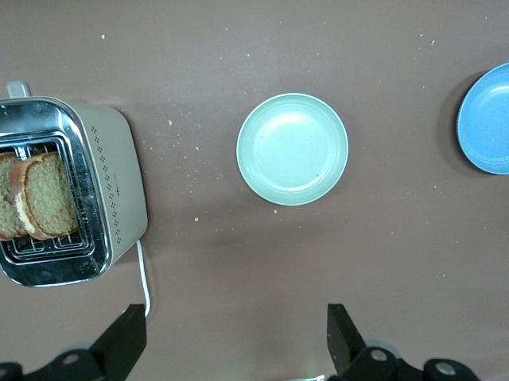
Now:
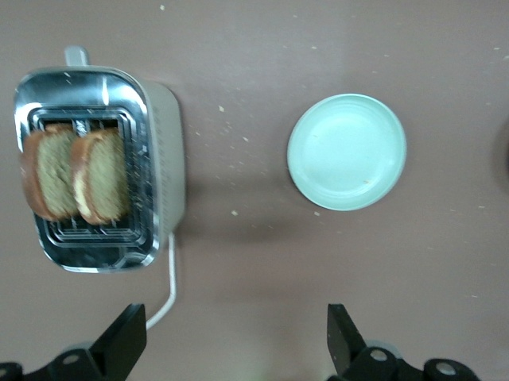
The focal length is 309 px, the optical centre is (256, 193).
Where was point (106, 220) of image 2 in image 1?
[56, 235]
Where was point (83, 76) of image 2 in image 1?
[18, 106]
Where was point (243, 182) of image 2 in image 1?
[201, 189]
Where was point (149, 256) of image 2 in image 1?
[104, 266]
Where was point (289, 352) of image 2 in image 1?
[271, 350]
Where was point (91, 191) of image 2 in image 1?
[34, 210]
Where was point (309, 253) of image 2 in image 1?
[275, 250]
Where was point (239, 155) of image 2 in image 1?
[193, 164]
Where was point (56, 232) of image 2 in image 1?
[13, 253]
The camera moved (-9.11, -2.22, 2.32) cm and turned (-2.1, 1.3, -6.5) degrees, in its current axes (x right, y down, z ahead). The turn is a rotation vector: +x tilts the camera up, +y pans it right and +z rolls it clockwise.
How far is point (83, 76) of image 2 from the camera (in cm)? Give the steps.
Same point in image 1: (18, 106)
Lens distortion: small
Without the rotation = (18, 106) rotated by (2.1, -1.3, 6.5) degrees = (16, 64)
Shift in x = 16 - 83 = -67 px
Pixels from centre = 16 - 256 = -240 px
Depth = (focal length · move right - pixels from centre · move ahead) / shift = (309 · (-9.11) - (-240) · 2.32) / (-67) = (-2814.99 - (-556.8)) / (-67) = -2258.19 / (-67) = 33.7 cm
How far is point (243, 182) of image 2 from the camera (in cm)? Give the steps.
Same point in image 1: (201, 189)
Lens distortion: small
Without the rotation = (201, 189) rotated by (2.1, -1.3, 6.5) degrees = (195, 171)
Shift in x = 195 - 243 = -48 px
Pixels from centre = 195 - 256 = -61 px
Depth = (focal length · move right - pixels from centre · move ahead) / shift = (309 · (-9.11) - (-61) · 2.32) / (-48) = (-2814.99 - (-141.52)) / (-48) = -2673.47 / (-48) = 55.7 cm
